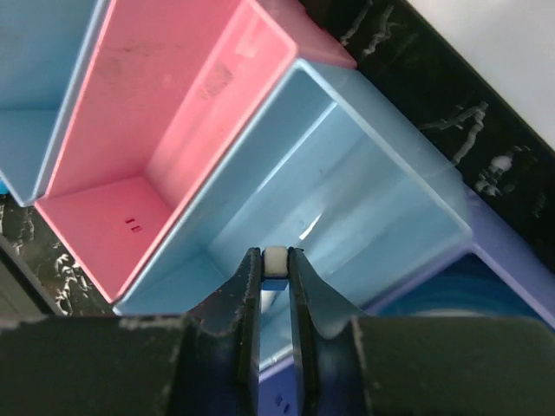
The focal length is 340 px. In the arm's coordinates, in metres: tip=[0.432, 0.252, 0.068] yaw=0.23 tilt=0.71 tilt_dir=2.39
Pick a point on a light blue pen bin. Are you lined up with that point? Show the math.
Light blue pen bin: at (330, 175)
Going straight down, the gripper lands at: (318, 220)
Error right in the picture ≈ 0.007 m
Error up in the picture ≈ 0.027 m
Picture right, in the arm's axes = (cos(yaw), sin(yaw)) = (cos(0.23), sin(0.23)) = (0.974, 0.228)
Picture up, in the arm's axes = (-sin(yaw), cos(yaw)) = (-0.228, 0.974)
Move = error right × picture right + error up × picture up = 0.007 × (0.974, 0.228) + 0.027 × (-0.228, 0.974) = (0.001, 0.028) m
New position = tip + move = (0.432, 0.252) + (0.001, 0.028) = (0.433, 0.280) m
Length of the move = √(0.001² + 0.028²) = 0.028 m
Lined up (within 0.02 m)? 0.028 ≥ 0.02, so no
